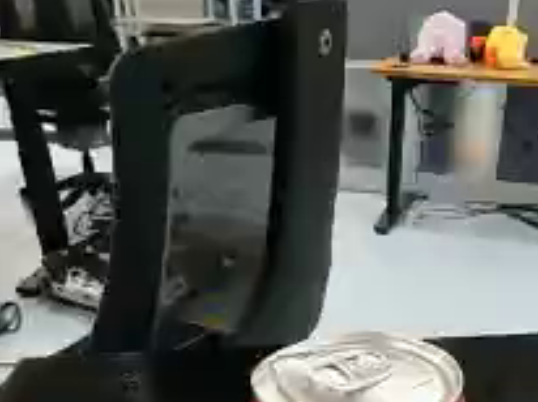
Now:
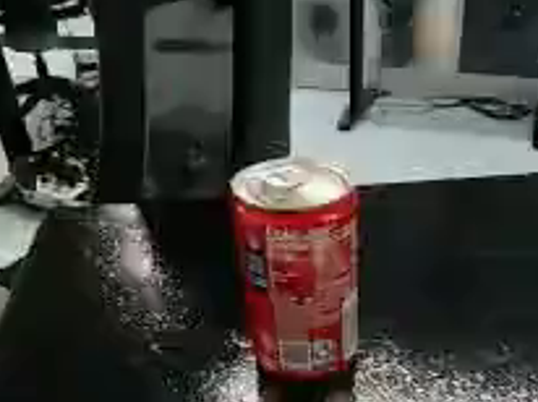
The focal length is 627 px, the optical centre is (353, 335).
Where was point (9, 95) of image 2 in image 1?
[50, 190]
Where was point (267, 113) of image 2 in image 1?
[306, 232]
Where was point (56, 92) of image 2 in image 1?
[99, 187]
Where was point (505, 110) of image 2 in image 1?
out of view
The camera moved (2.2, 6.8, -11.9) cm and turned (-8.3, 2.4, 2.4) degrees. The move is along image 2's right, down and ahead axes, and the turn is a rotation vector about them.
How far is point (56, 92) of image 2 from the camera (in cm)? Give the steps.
Match in image 1: (99, 187)
Lens distortion: small
Corrected for the turn = (99, 187) rotated by (8.3, -2.4, -2.4) degrees = (47, 95)
Disparity in x = 47 - 56 = -9 px, too small to triangulate
Depth by eye ≈ 275.6 cm
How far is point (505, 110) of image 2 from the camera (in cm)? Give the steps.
Match in image 1: out of view, so can't triangulate
Depth by eye ≈ 311.8 cm
